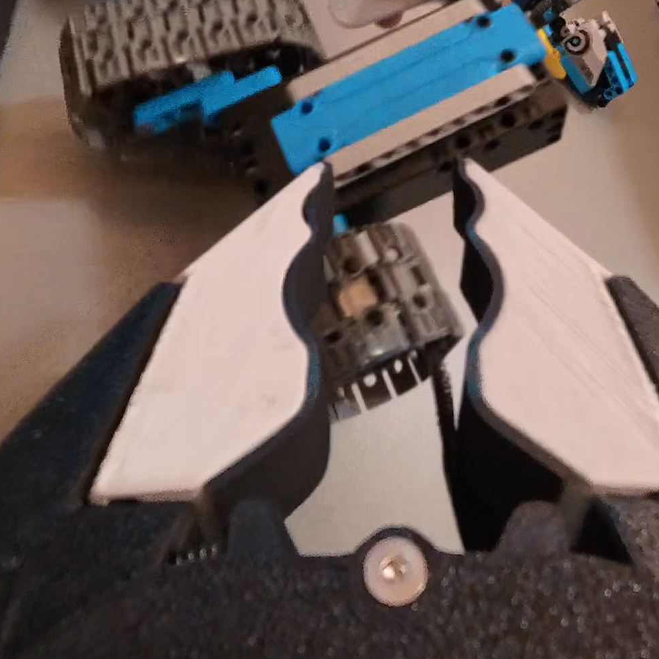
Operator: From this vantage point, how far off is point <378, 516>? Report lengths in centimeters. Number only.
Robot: 24.8
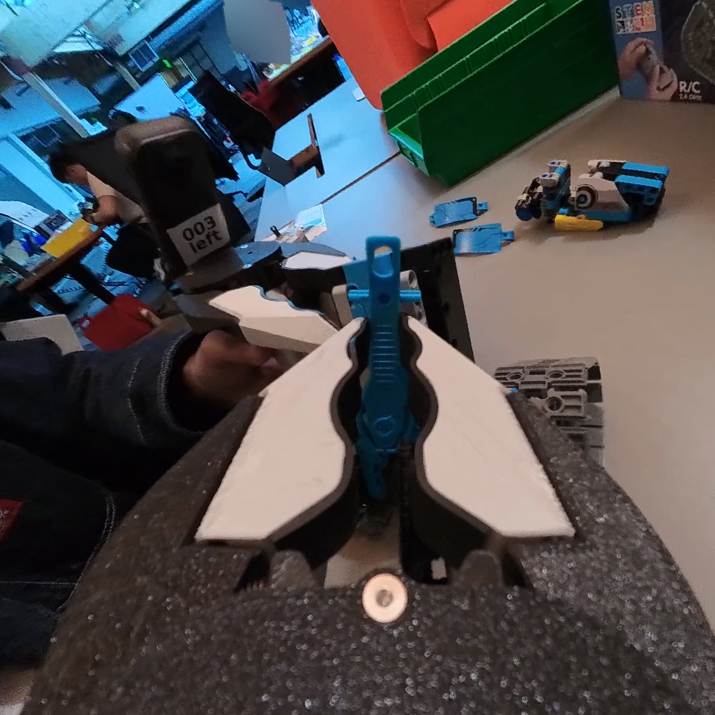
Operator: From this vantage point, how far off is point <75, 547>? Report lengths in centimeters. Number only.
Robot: 31.9
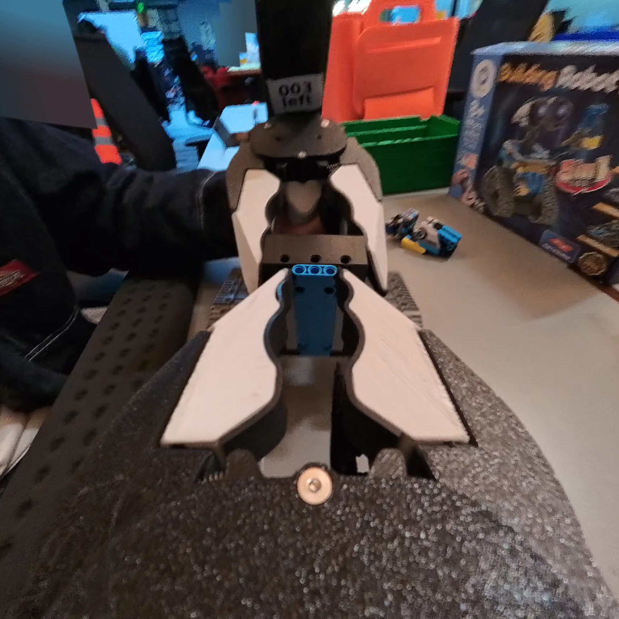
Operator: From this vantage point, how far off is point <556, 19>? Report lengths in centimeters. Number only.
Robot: 244.1
